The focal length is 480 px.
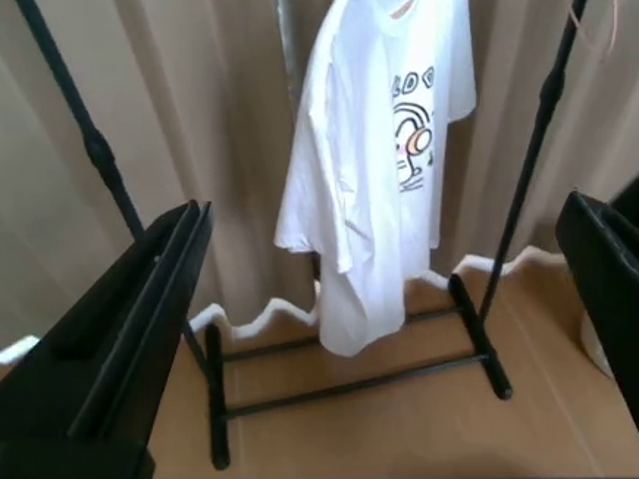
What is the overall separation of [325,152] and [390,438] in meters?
0.920

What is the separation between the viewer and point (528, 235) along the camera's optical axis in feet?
4.836

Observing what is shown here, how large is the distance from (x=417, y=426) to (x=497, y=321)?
409 mm

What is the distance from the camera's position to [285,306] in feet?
4.818

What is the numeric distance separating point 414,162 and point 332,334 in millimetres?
384

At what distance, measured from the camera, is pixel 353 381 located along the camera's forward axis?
51.89 inches

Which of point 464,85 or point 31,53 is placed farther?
point 464,85

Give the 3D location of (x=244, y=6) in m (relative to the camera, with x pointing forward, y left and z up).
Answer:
(0.779, 0.120, 0.378)

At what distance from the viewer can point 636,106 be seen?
1075mm

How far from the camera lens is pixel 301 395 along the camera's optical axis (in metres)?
1.293

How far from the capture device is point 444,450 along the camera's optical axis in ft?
3.870

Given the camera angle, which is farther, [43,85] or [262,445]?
[262,445]

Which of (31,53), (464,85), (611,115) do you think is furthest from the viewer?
(611,115)

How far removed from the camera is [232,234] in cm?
117.5

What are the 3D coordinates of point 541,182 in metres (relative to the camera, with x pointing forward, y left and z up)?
(1.252, -0.597, 0.153)

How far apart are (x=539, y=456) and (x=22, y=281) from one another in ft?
4.339

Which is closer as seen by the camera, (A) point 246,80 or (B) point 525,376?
(A) point 246,80

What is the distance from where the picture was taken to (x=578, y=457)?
113.6 centimetres

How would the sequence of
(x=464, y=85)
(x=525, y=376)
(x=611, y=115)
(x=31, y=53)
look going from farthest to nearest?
(x=525, y=376), (x=611, y=115), (x=464, y=85), (x=31, y=53)

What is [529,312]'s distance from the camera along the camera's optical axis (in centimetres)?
141.6

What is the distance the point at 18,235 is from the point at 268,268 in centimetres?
58.4

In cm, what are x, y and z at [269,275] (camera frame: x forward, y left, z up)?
(137.1, 13.8, -10.1)

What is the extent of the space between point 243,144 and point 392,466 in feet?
2.756
